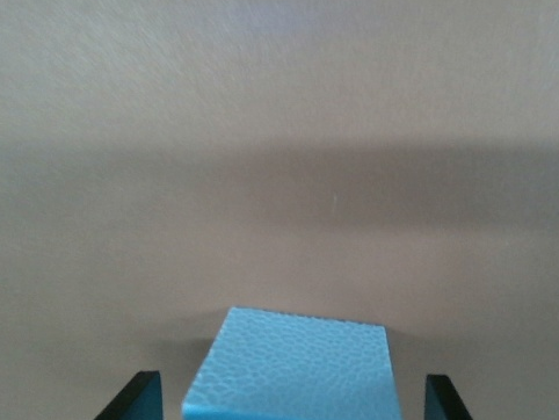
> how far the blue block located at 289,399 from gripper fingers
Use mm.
That's about 37 millimetres.
